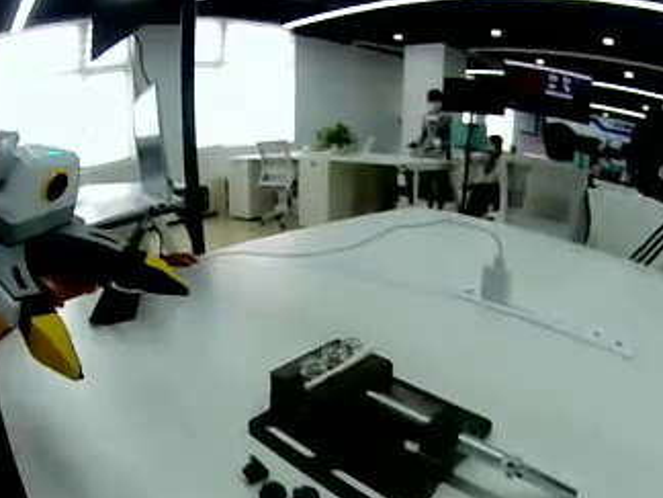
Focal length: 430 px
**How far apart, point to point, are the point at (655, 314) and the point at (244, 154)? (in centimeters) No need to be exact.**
Roughly 448 centimeters.

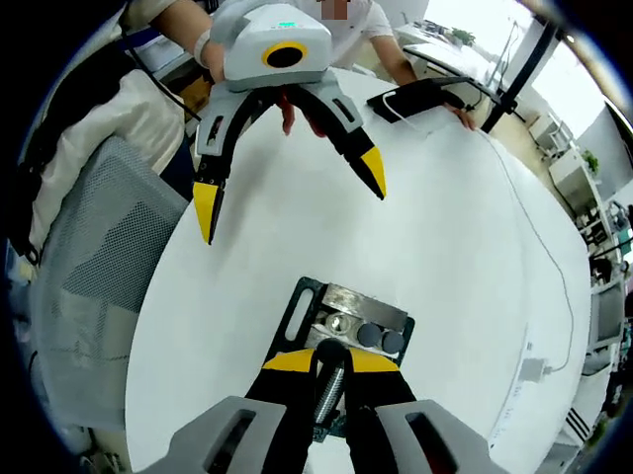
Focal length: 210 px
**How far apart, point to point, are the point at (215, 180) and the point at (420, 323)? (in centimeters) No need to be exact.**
Roughly 25 centimeters.

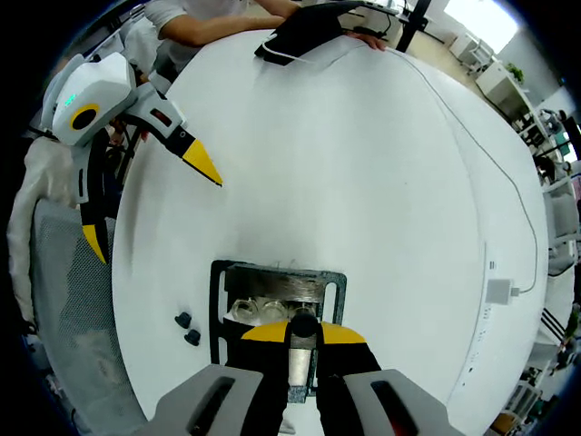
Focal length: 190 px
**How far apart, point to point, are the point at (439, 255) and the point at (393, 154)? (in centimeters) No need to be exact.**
Roughly 14 centimeters.

